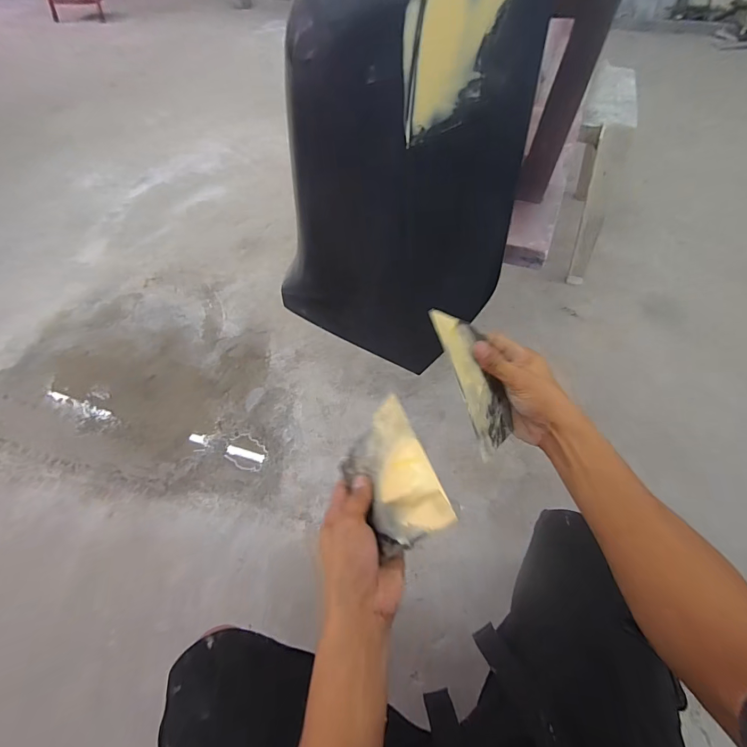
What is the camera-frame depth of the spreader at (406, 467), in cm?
37.3
